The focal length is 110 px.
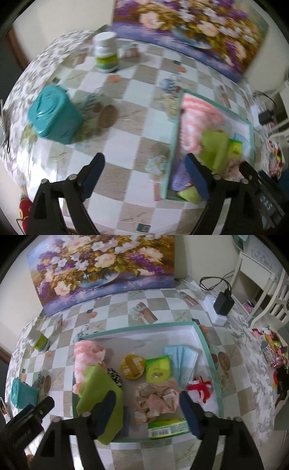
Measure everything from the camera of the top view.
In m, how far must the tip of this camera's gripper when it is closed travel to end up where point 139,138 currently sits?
0.082

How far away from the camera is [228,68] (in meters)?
0.316

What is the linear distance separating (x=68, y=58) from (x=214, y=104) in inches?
18.01

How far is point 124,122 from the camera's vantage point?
21.9 centimetres

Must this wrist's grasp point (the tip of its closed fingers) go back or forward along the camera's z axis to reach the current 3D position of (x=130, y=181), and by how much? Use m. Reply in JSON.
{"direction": "forward", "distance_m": 0.051}

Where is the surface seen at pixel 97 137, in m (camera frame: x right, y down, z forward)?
(-0.090, 0.027, 0.201)

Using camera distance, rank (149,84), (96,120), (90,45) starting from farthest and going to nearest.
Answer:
1. (90,45)
2. (149,84)
3. (96,120)

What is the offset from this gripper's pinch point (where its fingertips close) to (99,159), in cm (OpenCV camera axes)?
(-3.9, -0.4, -4.2)

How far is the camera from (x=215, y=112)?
7.18 inches

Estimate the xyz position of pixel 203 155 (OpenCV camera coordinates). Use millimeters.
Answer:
(98, 52, 161)

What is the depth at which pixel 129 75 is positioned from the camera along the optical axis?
26.4 centimetres

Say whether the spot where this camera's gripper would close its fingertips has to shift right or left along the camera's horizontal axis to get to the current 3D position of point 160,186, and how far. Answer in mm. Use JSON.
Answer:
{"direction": "right", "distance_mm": 32}

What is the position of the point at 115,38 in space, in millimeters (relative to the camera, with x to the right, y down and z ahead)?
(-62, -187, 184)

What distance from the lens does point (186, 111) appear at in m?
0.198

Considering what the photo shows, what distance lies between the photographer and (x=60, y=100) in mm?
126

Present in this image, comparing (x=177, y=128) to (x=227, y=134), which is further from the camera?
(x=177, y=128)

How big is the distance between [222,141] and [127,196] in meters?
0.194

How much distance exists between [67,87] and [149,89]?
0.701ft

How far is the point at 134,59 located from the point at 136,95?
0.134 meters

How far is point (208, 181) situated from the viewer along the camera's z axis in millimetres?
62

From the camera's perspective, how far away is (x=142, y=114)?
0.755 ft

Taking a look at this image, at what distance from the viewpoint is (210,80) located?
0.306 metres

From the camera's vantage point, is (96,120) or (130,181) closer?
(130,181)

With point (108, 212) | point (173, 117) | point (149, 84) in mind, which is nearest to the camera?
point (108, 212)

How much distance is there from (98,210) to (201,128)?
245 mm

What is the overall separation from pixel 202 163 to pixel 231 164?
90 millimetres

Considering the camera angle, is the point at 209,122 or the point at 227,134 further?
the point at 209,122
